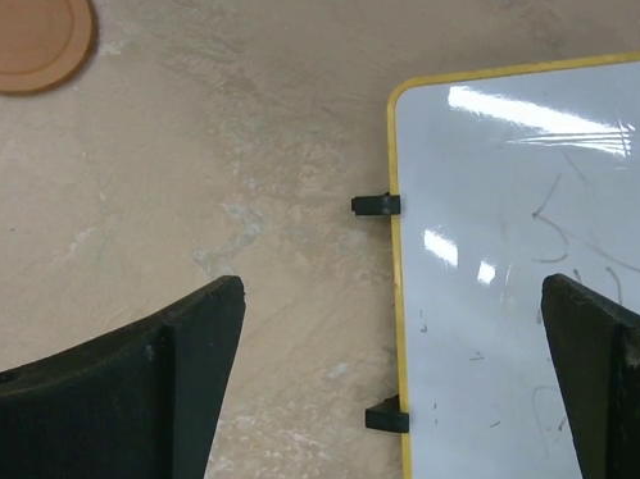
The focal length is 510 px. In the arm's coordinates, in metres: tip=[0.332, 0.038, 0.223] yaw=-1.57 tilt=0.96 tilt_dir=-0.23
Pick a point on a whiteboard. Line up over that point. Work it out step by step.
Whiteboard: at (588, 169)
Going straight down, the gripper lands at: (304, 262)
Error right in the image ≈ 0.160 m
Error up in the image ≈ 0.058 m
Image right, in the arm's axes = (cos(yaw), sin(yaw)) = (cos(-1.57), sin(-1.57)) = (0.001, -1.000)
Image up, in the arm's axes = (-sin(yaw), cos(yaw)) = (1.000, 0.001)
Move = error right × image right + error up × image up = 0.160 × (0.001, -1.000) + 0.058 × (1.000, 0.001) = (0.058, -0.160) m
Goal = tip + move = (0.332, 0.038) + (0.058, -0.160) = (0.390, -0.122) m
Distance to move = √(0.058² + (-0.160)²) = 0.170 m
Lined up before moving (within 0.02 m)? 0.170 ≥ 0.02, so no
